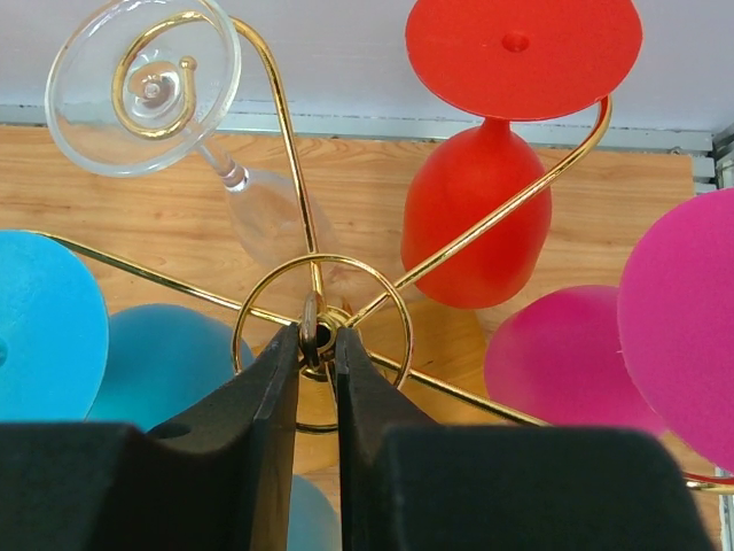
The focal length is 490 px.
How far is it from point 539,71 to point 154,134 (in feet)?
0.43

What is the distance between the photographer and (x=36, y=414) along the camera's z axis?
0.13 meters

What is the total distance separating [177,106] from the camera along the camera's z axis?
15.8 cm

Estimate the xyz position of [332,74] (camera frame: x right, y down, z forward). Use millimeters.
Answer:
(-35, -197, 479)

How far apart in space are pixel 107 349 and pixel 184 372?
0.08 m

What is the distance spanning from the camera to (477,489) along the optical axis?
0.03 metres

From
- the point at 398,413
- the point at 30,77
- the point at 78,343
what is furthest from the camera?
the point at 30,77

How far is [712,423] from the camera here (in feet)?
0.46

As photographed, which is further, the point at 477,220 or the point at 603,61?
the point at 477,220

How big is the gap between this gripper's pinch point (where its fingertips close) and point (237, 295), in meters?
0.36

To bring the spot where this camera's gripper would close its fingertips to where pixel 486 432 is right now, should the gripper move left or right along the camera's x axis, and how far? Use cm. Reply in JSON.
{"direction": "right", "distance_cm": 2.3}

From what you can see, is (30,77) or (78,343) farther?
(30,77)

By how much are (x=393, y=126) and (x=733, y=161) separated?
1.144 feet

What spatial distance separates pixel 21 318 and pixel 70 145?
0.06 metres

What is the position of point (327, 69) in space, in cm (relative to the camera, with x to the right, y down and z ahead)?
(-3.9, -19.8, 47.1)

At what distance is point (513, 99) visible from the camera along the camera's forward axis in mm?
169

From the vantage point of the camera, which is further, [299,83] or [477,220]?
[299,83]

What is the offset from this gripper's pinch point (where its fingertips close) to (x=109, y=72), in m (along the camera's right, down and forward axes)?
(-0.071, -0.086, 0.010)

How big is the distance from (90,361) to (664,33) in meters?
0.47

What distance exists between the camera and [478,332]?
0.46 meters

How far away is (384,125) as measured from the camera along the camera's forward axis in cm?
53.7

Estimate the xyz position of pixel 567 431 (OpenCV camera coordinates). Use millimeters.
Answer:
(14, 11, 34)

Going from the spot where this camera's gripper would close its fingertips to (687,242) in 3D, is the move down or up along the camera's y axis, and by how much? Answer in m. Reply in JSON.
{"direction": "up", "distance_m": 0.028}

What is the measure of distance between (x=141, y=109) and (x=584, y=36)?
15.3 cm

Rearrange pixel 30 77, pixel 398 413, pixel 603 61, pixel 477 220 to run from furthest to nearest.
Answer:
pixel 30 77 → pixel 477 220 → pixel 603 61 → pixel 398 413

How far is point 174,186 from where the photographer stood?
517 mm

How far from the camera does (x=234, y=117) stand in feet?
1.77
